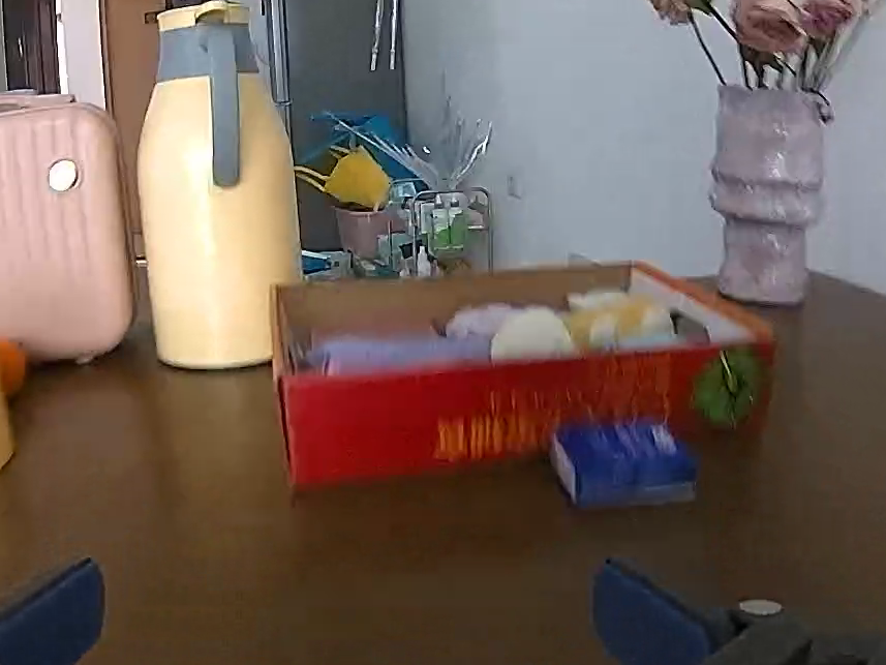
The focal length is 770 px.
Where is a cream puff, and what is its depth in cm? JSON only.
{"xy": [529, 334], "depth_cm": 53.8}
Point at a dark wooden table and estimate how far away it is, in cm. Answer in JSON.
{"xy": [302, 557], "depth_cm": 38.4}
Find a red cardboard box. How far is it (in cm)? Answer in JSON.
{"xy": [460, 427], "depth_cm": 44.5}
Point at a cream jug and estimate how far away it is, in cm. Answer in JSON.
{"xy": [218, 185], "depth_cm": 59.4}
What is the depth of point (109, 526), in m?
0.42
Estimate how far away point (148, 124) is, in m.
0.61
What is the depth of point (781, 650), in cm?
7.9
